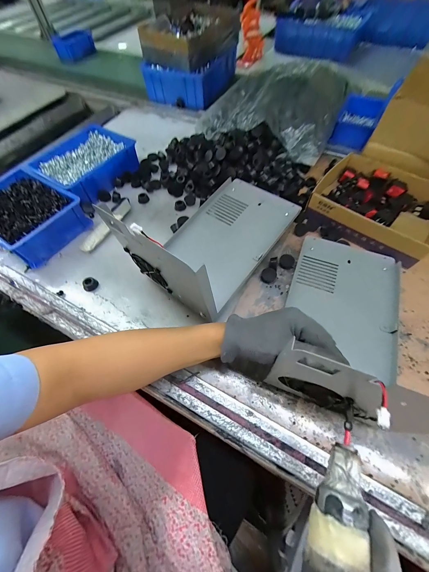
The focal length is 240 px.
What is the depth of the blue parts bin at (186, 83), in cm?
75.8
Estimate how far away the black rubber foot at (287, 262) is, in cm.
42.1
